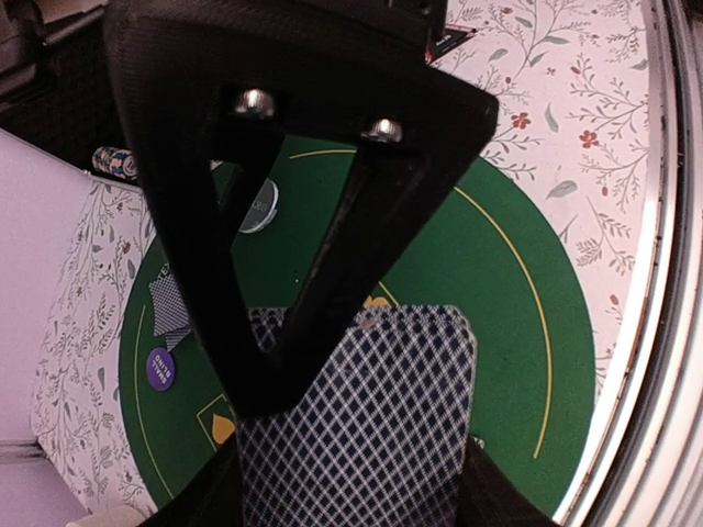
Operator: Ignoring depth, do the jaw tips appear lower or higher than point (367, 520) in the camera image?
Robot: Higher
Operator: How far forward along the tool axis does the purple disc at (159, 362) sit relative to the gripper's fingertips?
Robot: 8.3 inches
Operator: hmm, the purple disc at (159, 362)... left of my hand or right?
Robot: Left
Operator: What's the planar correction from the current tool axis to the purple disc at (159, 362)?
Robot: 8.0 inches left, 6.5 inches down
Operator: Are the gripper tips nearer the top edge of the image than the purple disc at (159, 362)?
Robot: No
